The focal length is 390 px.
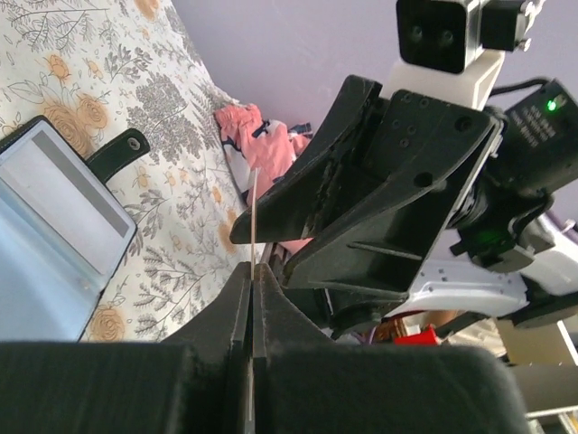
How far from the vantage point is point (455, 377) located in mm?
33

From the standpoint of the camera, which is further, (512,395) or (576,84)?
(576,84)

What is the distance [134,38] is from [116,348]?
460 millimetres

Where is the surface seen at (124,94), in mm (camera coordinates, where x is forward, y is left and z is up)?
(353, 155, 115)

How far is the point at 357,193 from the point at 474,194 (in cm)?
9.1

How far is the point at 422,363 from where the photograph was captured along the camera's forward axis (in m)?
0.03

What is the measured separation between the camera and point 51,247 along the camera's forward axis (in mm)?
208

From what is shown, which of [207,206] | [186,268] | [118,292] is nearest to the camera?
[118,292]

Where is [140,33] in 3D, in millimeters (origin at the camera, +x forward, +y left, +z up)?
(430, 170, 210)

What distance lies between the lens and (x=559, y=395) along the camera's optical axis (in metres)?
3.53

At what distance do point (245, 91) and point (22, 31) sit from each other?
0.41 meters

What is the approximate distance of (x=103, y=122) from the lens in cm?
30.9

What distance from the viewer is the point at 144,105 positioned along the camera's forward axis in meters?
0.38

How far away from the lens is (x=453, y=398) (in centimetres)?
3.2

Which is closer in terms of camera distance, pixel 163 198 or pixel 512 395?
pixel 512 395

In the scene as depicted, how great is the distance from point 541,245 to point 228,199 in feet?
1.08

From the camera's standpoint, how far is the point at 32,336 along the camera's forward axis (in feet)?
0.59
